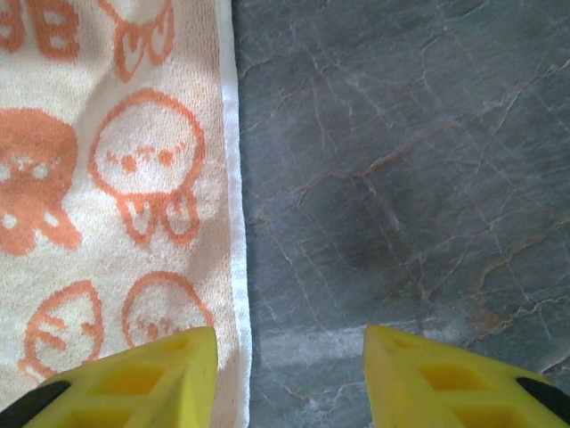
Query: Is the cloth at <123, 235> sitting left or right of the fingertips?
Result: Left
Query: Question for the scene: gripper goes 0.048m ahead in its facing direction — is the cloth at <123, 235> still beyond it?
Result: Yep
